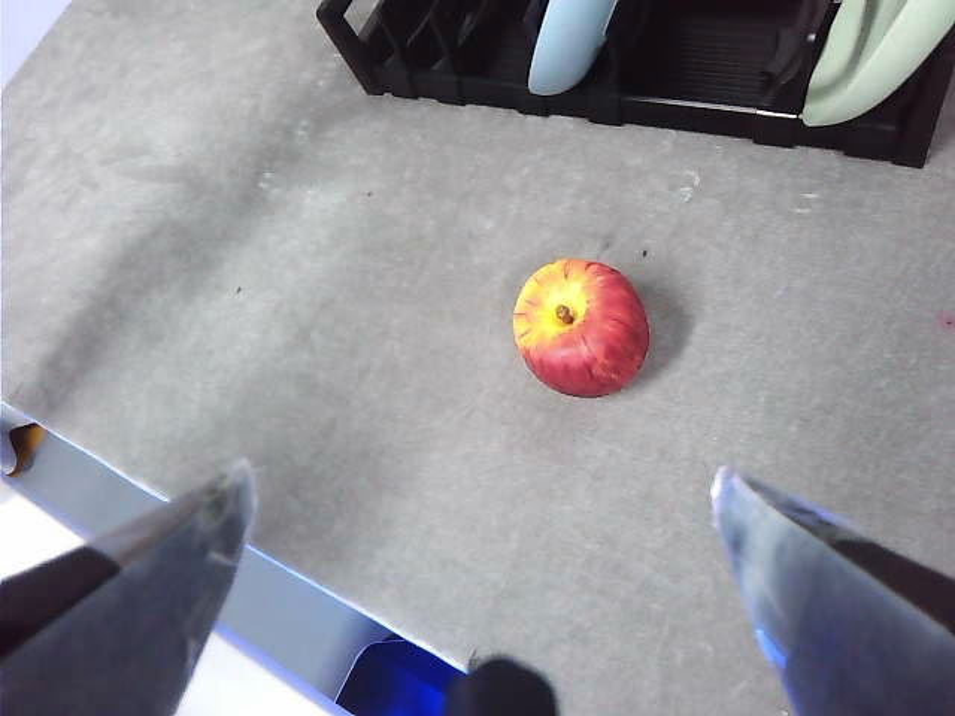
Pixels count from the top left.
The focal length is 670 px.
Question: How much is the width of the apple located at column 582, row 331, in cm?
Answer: 6.8cm

